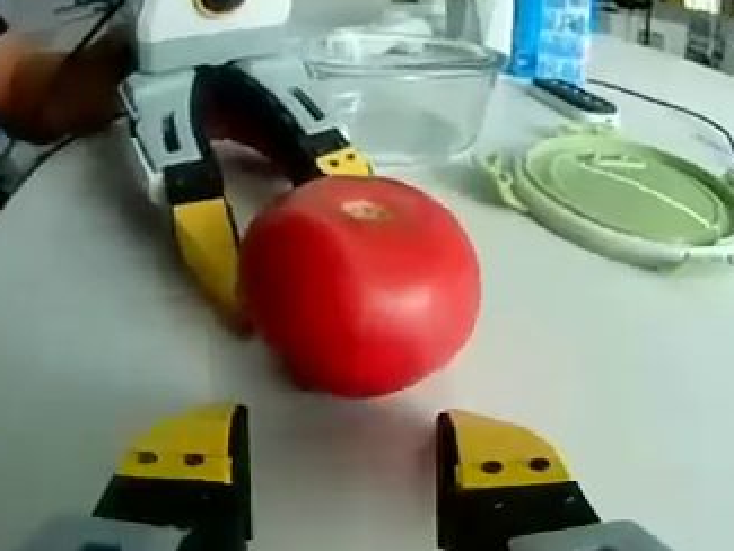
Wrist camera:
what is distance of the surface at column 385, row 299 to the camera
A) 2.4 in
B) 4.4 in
B)
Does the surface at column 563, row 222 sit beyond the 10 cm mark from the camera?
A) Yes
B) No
A)
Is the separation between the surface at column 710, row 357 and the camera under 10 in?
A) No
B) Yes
B)
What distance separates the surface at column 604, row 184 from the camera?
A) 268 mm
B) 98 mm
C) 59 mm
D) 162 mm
A)
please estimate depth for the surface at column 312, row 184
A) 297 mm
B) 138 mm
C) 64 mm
B)
